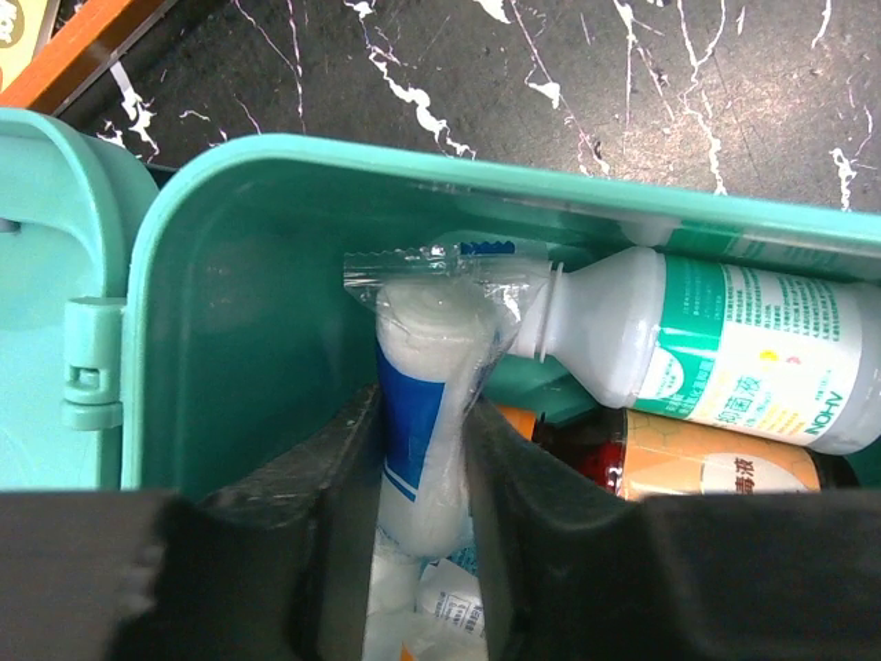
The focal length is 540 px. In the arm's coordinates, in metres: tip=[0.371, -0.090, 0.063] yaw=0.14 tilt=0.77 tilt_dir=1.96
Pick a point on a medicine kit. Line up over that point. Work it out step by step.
Medicine kit: pixel (234, 289)
Spot straight below the gripper: (424, 402)
Gap right in the picture ≈ -0.019 m
Gap up in the picture ≈ 0.034 m
Picture right, in the arm's axes = (cos(yaw), sin(yaw)) = (cos(0.14), sin(0.14)) = (0.990, 0.140)
Picture up, in the arm's axes = (-sin(yaw), cos(yaw)) = (-0.140, 0.990)
Move = gap right × picture right + gap up × picture up = -0.019 × (0.990, 0.140) + 0.034 × (-0.140, 0.990) = (-0.024, 0.031) m
Goal = tip + move = (0.371, -0.090) + (-0.024, 0.031) = (0.347, -0.059) m
Distance to move = √((-0.024)² + 0.031²) = 0.039 m
Already lined up (within 0.02 m)? 0.039 ≥ 0.02, so no
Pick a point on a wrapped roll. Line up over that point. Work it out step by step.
Wrapped roll: pixel (427, 324)
Spot straight below the gripper: (424, 402)
Gap right in the picture ≈ 0.009 m
Gap up in the picture ≈ 0.025 m
Picture right, in the arm's axes = (cos(yaw), sin(yaw)) = (cos(0.14), sin(0.14)) = (0.990, 0.140)
Picture up, in the arm's axes = (-sin(yaw), cos(yaw)) = (-0.140, 0.990)
Move = gap right × picture right + gap up × picture up = 0.009 × (0.990, 0.140) + 0.025 × (-0.140, 0.990) = (0.005, 0.026) m
Goal = tip + move = (0.371, -0.090) + (0.005, 0.026) = (0.376, -0.064) m
Distance to move = √(0.005² + 0.026²) = 0.026 m
Already lined up (within 0.02 m)? 0.026 ≥ 0.02, so no
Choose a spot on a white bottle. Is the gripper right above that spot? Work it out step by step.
White bottle: pixel (716, 339)
Spot straight below the gripper: (424, 402)
Gap right in the picture ≈ 0.073 m
Gap up in the picture ≈ 0.021 m
Picture right, in the arm's axes = (cos(yaw), sin(yaw)) = (cos(0.14), sin(0.14)) = (0.990, 0.140)
Picture up, in the arm's axes = (-sin(yaw), cos(yaw)) = (-0.140, 0.990)
Move = gap right × picture right + gap up × picture up = 0.073 × (0.990, 0.140) + 0.021 × (-0.140, 0.990) = (0.069, 0.031) m
Goal = tip + move = (0.371, -0.090) + (0.069, 0.031) = (0.440, -0.059) m
Distance to move = √(0.069² + 0.031²) = 0.076 m
Lined up (within 0.02 m)? 0.076 ≥ 0.02, so no
